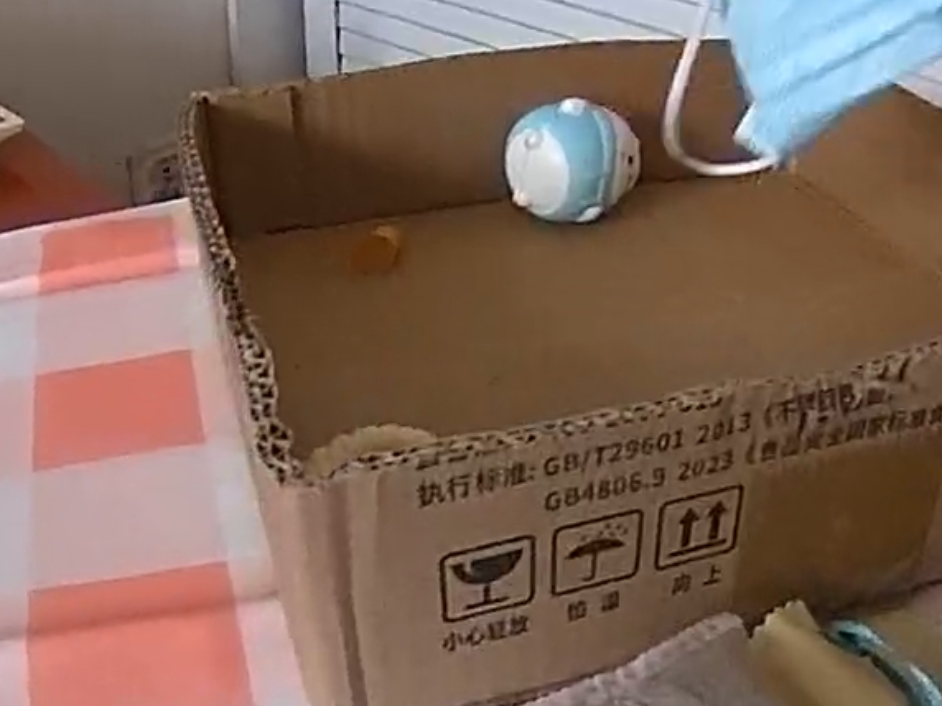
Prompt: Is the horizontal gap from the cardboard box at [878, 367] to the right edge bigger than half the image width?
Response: no

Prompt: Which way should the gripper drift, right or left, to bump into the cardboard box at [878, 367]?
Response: right

